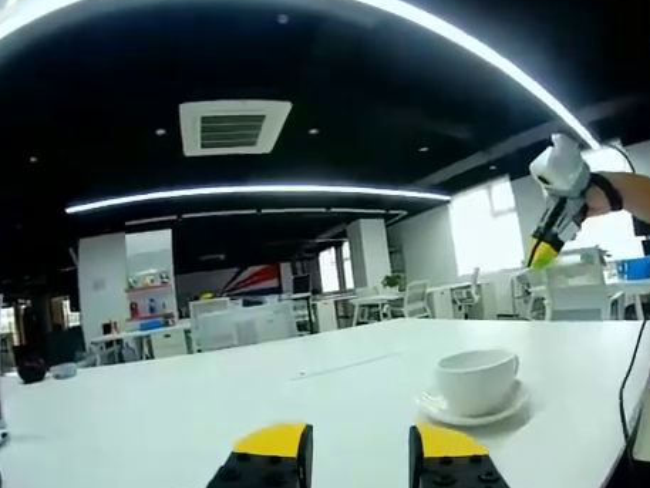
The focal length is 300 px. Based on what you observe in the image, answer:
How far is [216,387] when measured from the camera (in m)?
0.58

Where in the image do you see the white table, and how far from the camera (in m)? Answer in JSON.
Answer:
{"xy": [160, 406], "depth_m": 0.460}

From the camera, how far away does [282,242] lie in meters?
6.02

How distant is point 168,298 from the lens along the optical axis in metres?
3.70

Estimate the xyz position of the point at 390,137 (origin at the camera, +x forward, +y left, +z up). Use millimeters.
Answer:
(3440, -760, 1314)

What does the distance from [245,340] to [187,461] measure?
3.337 ft

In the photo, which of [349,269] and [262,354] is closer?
[262,354]

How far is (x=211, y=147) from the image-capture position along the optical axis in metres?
2.77

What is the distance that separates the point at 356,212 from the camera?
6.14 m

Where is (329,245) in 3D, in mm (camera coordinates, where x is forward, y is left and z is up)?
(6280, -89, -31)

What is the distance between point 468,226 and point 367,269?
7.426ft

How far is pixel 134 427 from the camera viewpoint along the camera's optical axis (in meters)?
0.35

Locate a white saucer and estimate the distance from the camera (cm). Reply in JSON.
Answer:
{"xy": [512, 410], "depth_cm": 24.7}

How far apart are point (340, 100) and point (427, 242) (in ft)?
14.41

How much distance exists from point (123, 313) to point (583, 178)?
5697 mm

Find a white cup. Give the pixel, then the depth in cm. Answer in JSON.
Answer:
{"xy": [477, 377], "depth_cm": 26.7}

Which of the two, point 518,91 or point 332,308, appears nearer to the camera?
point 518,91

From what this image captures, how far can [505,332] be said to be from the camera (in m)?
0.70

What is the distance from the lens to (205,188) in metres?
3.92
